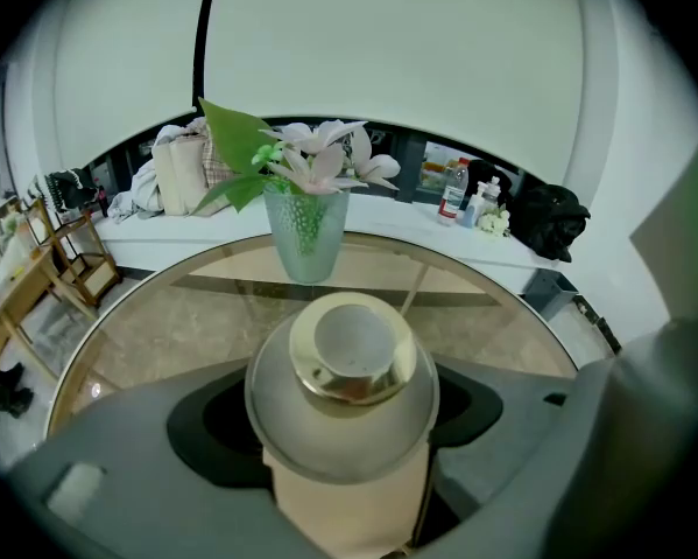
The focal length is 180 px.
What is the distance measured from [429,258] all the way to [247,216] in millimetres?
532

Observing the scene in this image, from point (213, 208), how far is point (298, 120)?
0.440 metres

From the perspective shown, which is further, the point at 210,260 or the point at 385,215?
the point at 385,215

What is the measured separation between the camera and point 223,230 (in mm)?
480

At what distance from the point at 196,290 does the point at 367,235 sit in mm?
284

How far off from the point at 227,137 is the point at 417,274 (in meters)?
0.314

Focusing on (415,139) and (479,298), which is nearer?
(479,298)

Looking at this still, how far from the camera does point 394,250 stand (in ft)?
0.966

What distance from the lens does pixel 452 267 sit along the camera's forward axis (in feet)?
0.879

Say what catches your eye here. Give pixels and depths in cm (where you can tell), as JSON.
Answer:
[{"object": "round glass table", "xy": [138, 339]}, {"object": "small container", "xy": [343, 378], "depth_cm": 6.4}]

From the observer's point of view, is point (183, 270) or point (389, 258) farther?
point (389, 258)

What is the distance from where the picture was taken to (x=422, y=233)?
20.83 inches

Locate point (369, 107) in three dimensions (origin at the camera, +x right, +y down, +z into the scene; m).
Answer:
(0.074, -0.568, 0.439)

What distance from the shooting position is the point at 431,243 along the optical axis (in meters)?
0.522

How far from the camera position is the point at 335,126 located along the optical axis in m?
0.109

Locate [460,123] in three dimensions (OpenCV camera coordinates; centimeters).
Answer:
(41.5, -56.6, 44.7)

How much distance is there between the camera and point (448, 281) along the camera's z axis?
28.0cm

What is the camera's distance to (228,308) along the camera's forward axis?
22.9 cm
